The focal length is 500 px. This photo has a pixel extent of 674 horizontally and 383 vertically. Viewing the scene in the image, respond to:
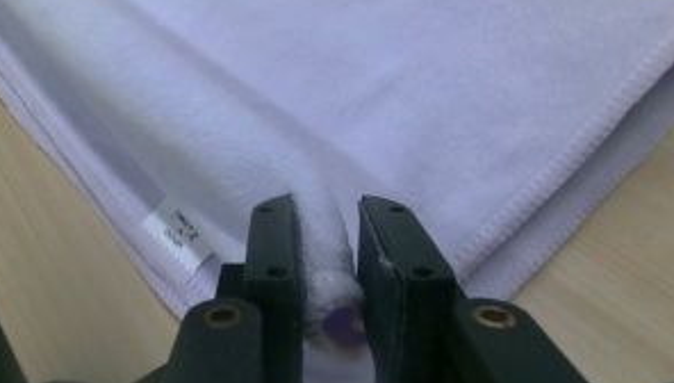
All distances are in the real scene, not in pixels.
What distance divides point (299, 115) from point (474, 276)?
8.1cm

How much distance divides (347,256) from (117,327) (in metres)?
0.10

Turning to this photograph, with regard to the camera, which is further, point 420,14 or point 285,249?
point 420,14

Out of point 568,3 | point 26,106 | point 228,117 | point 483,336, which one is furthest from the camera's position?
point 26,106

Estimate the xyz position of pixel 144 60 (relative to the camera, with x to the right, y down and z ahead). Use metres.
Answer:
(-0.066, -0.045, 0.166)

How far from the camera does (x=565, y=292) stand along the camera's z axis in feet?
0.47

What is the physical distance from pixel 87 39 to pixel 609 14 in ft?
0.57

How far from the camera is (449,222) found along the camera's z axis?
12.8 cm

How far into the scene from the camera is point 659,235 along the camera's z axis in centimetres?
15.0

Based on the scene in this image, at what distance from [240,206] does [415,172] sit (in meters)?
0.05

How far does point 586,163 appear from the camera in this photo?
15.8cm

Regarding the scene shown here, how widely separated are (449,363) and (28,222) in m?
0.17

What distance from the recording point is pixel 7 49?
0.23 meters

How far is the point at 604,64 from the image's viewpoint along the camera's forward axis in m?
0.15

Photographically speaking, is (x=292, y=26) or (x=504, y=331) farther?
(x=292, y=26)

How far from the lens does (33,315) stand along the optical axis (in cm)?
15.7

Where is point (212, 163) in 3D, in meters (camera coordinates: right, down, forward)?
(-0.033, -0.007, 0.128)

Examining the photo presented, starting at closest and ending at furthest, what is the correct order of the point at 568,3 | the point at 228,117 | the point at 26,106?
the point at 228,117, the point at 568,3, the point at 26,106

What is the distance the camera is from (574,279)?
0.478 feet

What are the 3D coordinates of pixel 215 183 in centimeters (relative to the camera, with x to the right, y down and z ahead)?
(-3.2, -0.2, 12.8)

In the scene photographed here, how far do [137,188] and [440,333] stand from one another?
0.421 feet

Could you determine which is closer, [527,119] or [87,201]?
[527,119]

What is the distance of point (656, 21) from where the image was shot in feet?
0.51
